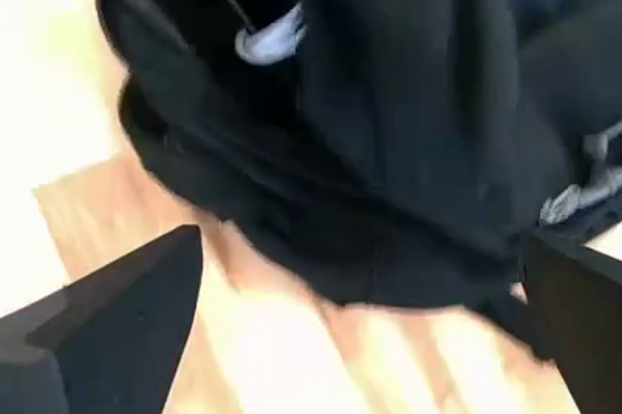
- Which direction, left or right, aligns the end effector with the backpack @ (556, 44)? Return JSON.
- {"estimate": "right"}
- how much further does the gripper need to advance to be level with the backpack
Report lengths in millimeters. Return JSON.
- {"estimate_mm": 164}
